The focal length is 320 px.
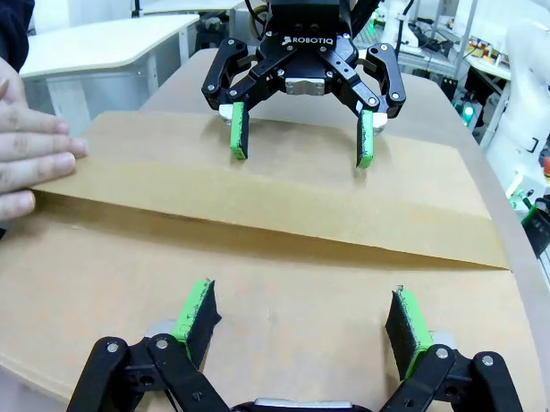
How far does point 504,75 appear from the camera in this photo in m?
1.24

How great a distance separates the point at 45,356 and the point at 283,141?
0.721 feet

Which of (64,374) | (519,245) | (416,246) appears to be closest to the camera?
(64,374)

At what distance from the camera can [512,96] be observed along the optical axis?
0.50 m

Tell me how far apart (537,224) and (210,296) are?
24.40 inches

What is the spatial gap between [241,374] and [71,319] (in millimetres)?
92

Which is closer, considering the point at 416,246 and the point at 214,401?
the point at 214,401

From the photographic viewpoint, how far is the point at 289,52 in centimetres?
23.6

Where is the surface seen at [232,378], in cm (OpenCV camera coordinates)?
(-1.9, 7.4, 12.5)

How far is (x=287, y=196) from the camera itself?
0.20 m

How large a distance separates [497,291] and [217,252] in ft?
0.55

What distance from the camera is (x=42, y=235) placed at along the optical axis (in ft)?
0.57

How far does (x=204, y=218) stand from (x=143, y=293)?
54mm

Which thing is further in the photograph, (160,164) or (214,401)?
(160,164)

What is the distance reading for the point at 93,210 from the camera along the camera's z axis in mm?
201

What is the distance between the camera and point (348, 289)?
160mm

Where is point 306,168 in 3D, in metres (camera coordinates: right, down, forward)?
(0.022, -0.027, 0.231)

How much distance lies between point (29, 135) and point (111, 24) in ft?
4.08

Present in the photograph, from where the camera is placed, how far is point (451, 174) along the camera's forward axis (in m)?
0.24

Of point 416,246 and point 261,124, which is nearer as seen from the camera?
point 416,246

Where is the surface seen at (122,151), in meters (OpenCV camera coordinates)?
(-0.123, -0.044, 0.240)

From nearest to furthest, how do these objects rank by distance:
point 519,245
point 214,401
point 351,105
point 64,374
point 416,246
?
point 214,401 → point 64,374 → point 416,246 → point 351,105 → point 519,245

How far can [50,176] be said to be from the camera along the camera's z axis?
0.623 ft
